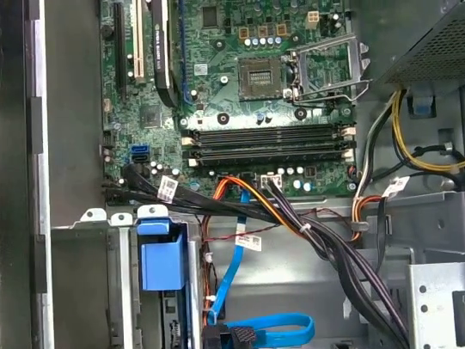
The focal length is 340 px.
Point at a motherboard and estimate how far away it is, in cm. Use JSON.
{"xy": [222, 88], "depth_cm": 33.7}
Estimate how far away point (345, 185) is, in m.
0.325
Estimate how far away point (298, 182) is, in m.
0.319
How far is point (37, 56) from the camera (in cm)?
19.0
